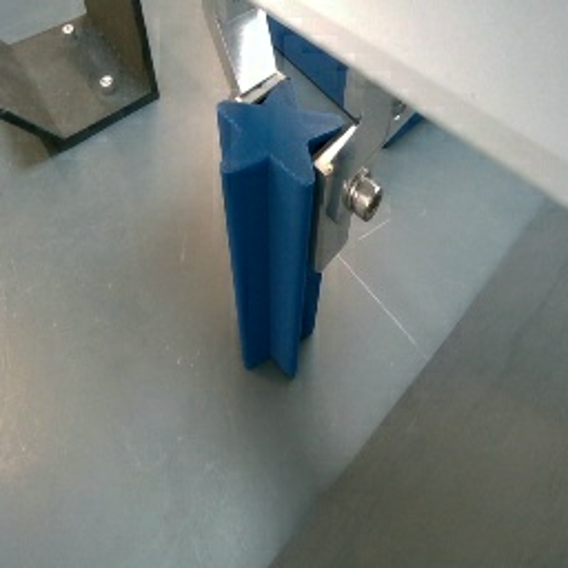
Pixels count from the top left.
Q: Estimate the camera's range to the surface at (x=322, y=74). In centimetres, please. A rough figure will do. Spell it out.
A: twenty-nine centimetres
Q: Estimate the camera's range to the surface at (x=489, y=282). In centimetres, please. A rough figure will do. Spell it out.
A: twenty-one centimetres
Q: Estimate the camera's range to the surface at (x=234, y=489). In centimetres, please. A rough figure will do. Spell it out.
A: sixteen centimetres
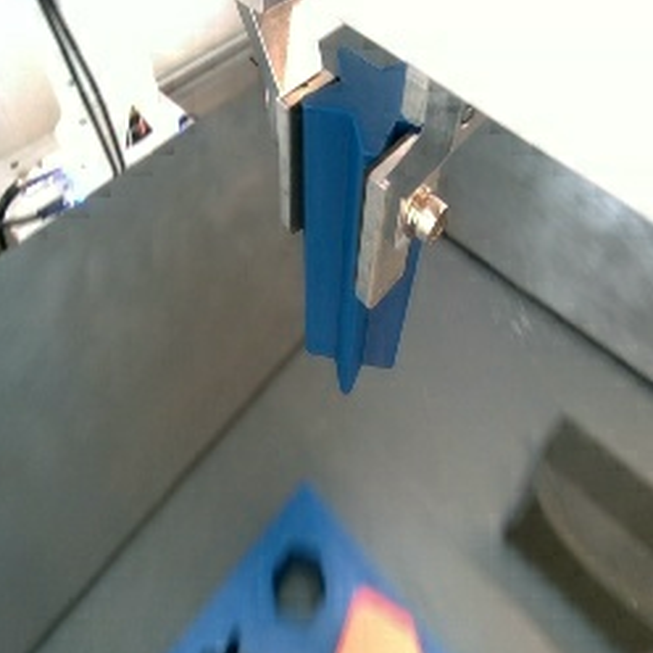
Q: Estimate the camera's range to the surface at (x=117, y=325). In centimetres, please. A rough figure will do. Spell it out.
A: thirty-six centimetres
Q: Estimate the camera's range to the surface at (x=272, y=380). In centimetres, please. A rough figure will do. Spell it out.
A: forty-six centimetres
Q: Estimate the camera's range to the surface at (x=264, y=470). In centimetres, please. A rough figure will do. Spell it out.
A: forty-one centimetres
